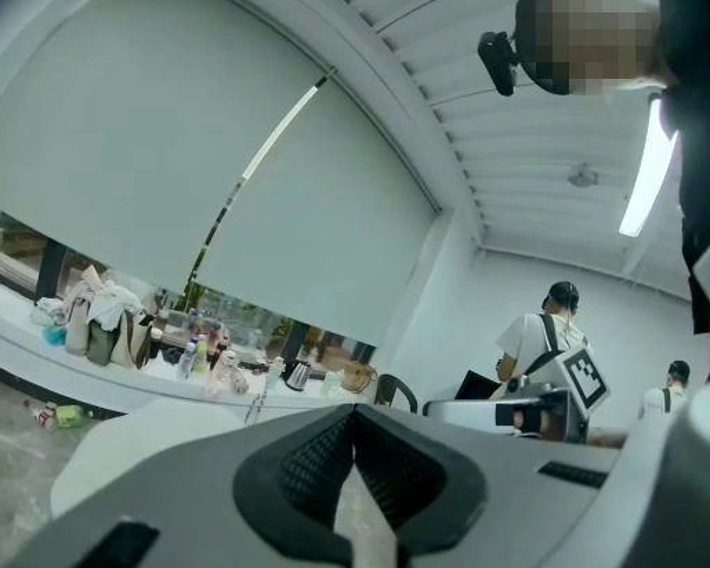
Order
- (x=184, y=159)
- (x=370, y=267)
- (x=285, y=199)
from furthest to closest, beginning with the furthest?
(x=370, y=267)
(x=285, y=199)
(x=184, y=159)

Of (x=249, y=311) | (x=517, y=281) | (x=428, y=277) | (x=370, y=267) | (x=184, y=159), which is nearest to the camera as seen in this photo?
(x=184, y=159)

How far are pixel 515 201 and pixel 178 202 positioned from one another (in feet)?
10.136

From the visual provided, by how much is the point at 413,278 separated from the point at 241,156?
188.7 centimetres

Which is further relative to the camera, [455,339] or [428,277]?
[455,339]

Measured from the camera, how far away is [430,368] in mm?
2635

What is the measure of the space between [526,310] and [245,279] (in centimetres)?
313.0

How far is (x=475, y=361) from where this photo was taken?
2.395 m

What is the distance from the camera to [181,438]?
518 millimetres

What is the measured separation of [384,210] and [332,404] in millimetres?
1718

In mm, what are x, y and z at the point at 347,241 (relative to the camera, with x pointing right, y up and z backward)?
(-58, 332, -1605)

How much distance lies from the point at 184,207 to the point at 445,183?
7.378 feet

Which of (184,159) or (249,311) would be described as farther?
(249,311)

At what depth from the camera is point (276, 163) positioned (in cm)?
115.1

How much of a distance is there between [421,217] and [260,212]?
1687 mm

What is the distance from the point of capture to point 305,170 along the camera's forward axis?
50.40 inches

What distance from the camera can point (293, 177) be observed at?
1.236 m

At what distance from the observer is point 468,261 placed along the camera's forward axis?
283.6 centimetres

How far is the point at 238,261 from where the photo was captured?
1.110 metres

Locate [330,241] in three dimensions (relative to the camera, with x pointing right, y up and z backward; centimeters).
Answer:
(-17.4, 31.2, -150.2)

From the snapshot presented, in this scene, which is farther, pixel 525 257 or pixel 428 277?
pixel 525 257

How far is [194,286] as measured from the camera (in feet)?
4.035

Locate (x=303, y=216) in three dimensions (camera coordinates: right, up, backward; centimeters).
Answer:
(-33.8, 44.8, -133.1)
